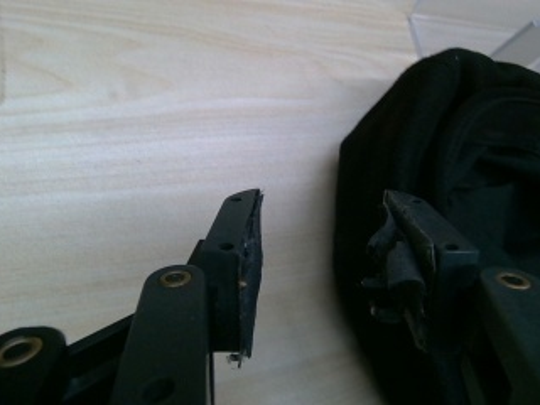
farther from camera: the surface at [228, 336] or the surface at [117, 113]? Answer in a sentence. Ranking the surface at [228, 336] and the surface at [117, 113] by depth, the farther comes out as the surface at [117, 113].
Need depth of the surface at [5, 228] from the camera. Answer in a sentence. The camera depth at the surface at [5, 228] is 0.139 m.
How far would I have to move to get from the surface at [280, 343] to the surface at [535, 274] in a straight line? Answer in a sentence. The vector from the surface at [280, 343] to the surface at [535, 274] has a length of 0.130 m.
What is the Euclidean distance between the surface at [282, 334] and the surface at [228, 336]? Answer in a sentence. The distance of the surface at [282, 334] from the surface at [228, 336] is about 0.082 m.
